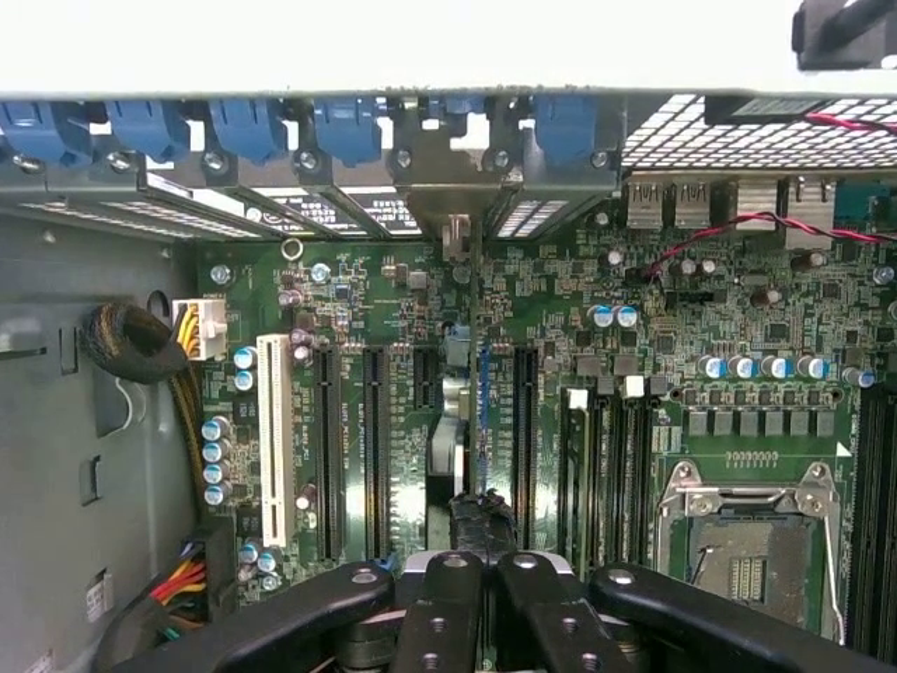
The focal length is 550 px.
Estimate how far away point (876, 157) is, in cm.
17.3
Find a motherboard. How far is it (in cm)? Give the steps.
Position in the image: (662, 419)
Endpoints: (203, 389), (858, 430)
Apparent span = √((858 − 203)² + (430 − 389)²) = 656 px
Real span ≈ 27.4 cm
Distance from the camera = focal length × real span / apparent span = 550 × 27.4 / 656 = 23.0 cm
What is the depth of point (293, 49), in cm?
7.4
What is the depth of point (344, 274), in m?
0.226
